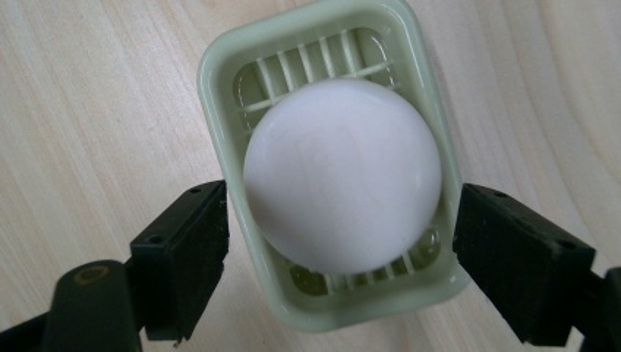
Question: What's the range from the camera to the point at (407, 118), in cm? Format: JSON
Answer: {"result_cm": 9.8}

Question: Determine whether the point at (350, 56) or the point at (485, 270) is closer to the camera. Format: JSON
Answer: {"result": "point at (485, 270)"}

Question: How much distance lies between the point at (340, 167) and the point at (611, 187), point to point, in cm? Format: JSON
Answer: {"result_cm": 13.8}

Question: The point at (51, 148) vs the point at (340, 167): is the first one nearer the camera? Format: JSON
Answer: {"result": false}

